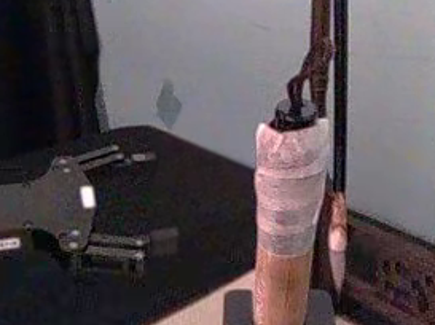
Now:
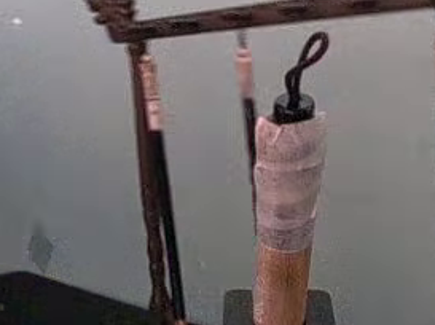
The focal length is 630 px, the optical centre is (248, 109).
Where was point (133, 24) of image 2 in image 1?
out of view
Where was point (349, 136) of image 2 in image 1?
out of view
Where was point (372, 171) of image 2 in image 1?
out of view
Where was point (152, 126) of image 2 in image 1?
out of view
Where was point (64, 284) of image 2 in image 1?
[190, 143]
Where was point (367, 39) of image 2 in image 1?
out of view
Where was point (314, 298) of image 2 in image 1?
on the gripper
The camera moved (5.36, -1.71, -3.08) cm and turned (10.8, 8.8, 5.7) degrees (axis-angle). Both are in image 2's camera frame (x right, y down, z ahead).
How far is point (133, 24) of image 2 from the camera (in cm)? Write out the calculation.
Same point in image 1: out of view, so can't triangulate
Depth ≈ 42.4 cm
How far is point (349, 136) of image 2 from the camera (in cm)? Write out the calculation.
Same point in image 1: out of view, so can't triangulate
Depth ≈ 54.0 cm
